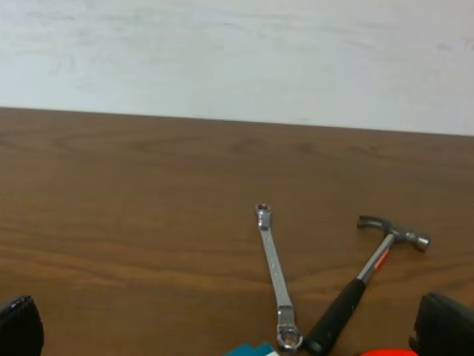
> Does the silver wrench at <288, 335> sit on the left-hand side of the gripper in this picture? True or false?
false
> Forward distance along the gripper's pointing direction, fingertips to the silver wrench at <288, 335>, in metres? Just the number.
0.145
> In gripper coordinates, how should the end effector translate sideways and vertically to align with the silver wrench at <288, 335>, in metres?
right by 0.048 / down by 0.151
